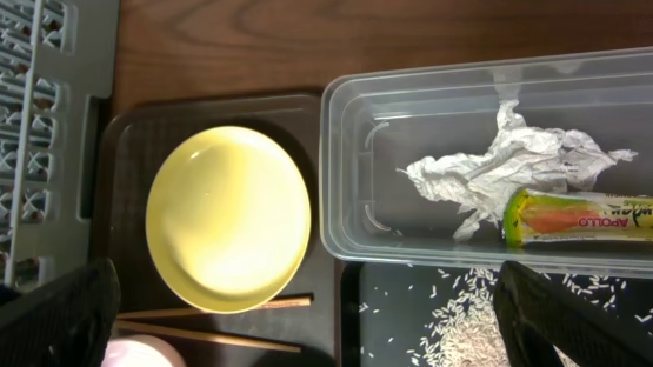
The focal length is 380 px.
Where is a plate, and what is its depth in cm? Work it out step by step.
Location: (227, 213)
Opposite edges: (228, 126), (228, 312)
Apparent size = 312 - 126 = 186 px
Real size ~ 18.6 cm
Distance = focal length * real size / apparent size = 380 * 18.6 / 186 = 38.0 cm
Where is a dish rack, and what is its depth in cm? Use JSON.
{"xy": [58, 21], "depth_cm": 42.9}
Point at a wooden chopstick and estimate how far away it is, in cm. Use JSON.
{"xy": [227, 339], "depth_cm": 38.4}
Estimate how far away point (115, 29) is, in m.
0.49
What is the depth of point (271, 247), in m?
0.38
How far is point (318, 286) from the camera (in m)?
0.36
